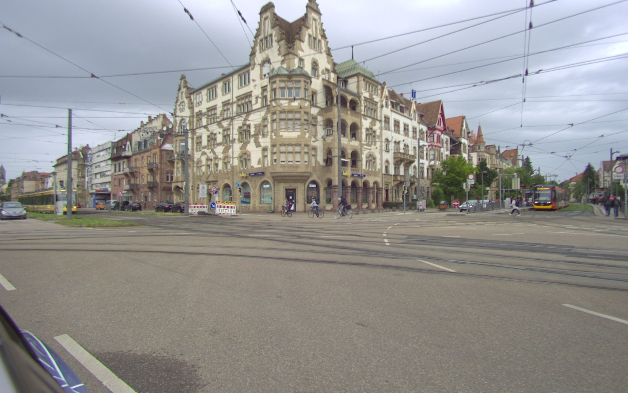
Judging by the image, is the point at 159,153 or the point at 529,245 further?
the point at 159,153

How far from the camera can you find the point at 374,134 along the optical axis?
150ft

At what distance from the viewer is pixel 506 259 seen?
7.93 metres

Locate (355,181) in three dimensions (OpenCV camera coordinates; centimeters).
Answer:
(605, -173, 4226)

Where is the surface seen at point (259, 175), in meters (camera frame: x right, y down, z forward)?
(-6.00, -2.31, 39.61)

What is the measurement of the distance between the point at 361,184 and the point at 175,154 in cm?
3099

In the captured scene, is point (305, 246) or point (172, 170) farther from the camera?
point (172, 170)

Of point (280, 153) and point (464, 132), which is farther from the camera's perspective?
point (464, 132)

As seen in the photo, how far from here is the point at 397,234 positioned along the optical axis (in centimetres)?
1438

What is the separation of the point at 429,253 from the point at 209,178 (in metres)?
43.1

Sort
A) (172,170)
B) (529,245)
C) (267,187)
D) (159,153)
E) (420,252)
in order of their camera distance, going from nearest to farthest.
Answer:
(420,252)
(529,245)
(267,187)
(172,170)
(159,153)

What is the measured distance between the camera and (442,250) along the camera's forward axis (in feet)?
30.9

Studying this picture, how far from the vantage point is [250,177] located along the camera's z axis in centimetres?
4140

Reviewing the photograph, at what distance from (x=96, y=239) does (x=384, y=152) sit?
44.4m

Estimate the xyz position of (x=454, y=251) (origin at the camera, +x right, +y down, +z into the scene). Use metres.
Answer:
(4.14, 1.56, 9.29)

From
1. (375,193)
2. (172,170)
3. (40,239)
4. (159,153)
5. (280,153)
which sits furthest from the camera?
(159,153)

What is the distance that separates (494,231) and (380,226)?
6.07 metres

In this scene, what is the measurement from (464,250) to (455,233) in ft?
16.1

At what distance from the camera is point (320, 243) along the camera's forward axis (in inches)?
452

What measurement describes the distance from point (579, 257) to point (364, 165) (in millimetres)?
35981

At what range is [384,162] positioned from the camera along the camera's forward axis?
168ft

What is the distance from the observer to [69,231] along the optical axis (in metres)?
17.7

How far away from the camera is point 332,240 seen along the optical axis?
40.3 ft
